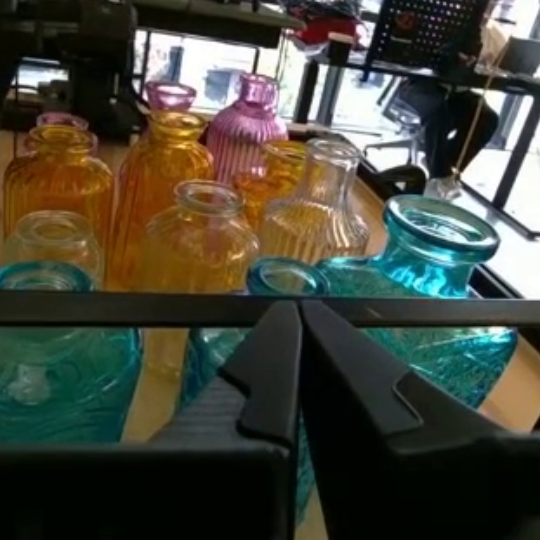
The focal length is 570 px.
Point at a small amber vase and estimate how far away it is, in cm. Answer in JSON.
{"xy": [58, 177], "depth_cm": 31.3}
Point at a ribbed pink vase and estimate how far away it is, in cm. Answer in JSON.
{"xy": [243, 125], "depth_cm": 41.7}
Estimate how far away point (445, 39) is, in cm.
248.6
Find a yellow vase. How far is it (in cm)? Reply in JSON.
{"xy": [259, 183], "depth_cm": 36.3}
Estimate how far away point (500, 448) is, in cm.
3.6
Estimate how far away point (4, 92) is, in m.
0.339
